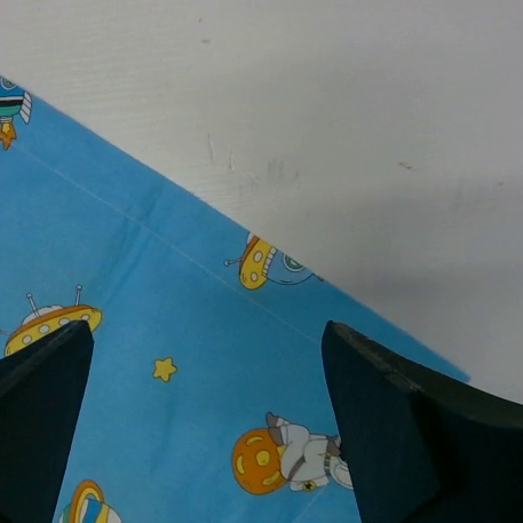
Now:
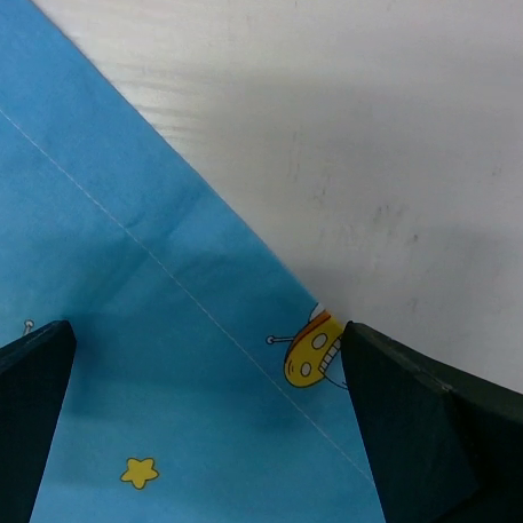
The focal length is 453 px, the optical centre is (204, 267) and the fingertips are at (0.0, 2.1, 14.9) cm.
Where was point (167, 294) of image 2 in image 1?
[156, 248]
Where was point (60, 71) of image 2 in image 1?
[73, 137]
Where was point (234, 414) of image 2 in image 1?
[216, 317]
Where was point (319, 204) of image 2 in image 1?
[233, 170]
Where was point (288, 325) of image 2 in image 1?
[236, 250]
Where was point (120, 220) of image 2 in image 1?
[121, 209]
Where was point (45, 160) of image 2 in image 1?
[74, 186]
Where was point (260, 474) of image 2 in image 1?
[245, 357]
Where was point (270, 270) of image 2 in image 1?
[216, 219]
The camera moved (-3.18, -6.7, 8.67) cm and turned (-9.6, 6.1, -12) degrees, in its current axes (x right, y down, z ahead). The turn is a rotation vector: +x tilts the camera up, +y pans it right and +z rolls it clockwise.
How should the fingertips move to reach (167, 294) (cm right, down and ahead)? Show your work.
Same point in image 1: (156, 248)
Lens distortion: small
With the camera's turn undone = (156, 248) rotated by (9.6, -6.1, 12) degrees = (118, 155)
Disparity in y = 155 − 294 = -139 px
Pixels from centre = 155 − 267 = -112 px
Depth = (focal length × move down − pixels from centre × move ahead) / disparity = (453 × (-6.7) − (-112) × 8.67) / (-139) = (-3035.1 − (-971.04)) / (-139) = -2064.06 / (-139) = 14.8 cm
Right of the camera = (x − centre x) × depth / focal length = (167 − 204) × 14.8 / 453 = -1.2 cm
Down from the camera = (y − centre y) × depth / focal length = (294 − 267) × 14.8 / 453 = 0.9 cm
Offset = (right, down, depth) − fingertips = (-1.2, 0.9, 14.8) − (0.0, 2.1, 14.9) = (-1.2, -1.2, -0.1) cm
Would closing now pinch that exact spot? maybe
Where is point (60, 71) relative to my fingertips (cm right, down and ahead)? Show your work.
Same point in image 1: (73, 137)
Lens distortion: small
With the camera's turn undone = (73, 137) rotated by (9.6, -6.1, 12) degrees = (50, 10)
Disparity in y = 10 − 71 = -61 px
Pixels from centre = 10 − 267 = -257 px
Depth = (focal length × move down − pixels from centre × move ahead) / disparity = (453 × (-6.7) − (-257) × 8.67) / (-61) = (-3035.1 − (-2228.19)) / (-61) = -806.91 / (-61) = 13.2 cm
Right of the camera = (x − centre x) × depth / focal length = (60 − 204) × 13.2 / 453 = -4.2 cm
Down from the camera = (y − centre y) × depth / focal length = (71 − 267) × 13.2 / 453 = -5.7 cm
Offset = (right, down, depth) − fingertips = (-4.2, -5.7, 13.2) − (0.0, 2.1, 14.9) = (-4.2, -7.8, -1.7) cm
Would closing now pinch that exact spot? no
